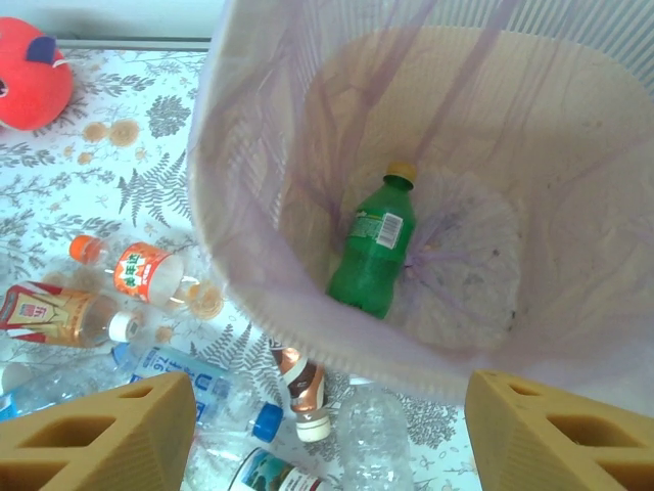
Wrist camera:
* **depth reading for the bin at (227, 174) (cm):** 16.2
* **distant one of pixel (312, 422), pixel (239, 67):** pixel (312, 422)
* **estimated depth of pixel (318, 432) (cm):** 36.7
